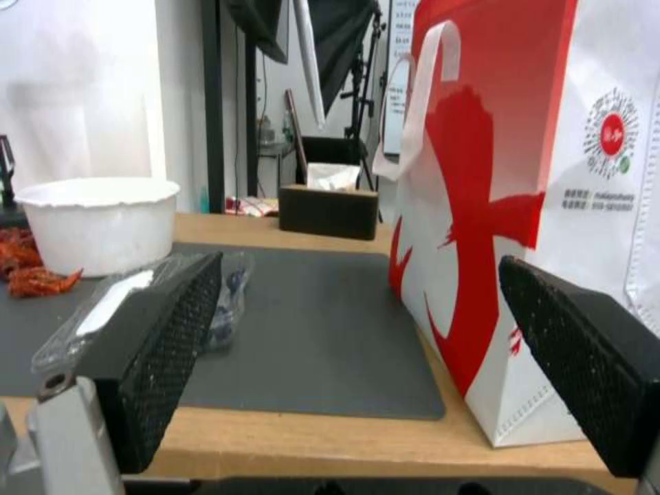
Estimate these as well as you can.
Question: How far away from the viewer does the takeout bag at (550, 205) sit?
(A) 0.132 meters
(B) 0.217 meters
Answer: B

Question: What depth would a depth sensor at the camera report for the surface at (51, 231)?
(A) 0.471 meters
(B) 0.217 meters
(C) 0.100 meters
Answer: A

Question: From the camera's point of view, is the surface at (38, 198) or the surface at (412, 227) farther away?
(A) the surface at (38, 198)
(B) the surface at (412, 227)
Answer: A

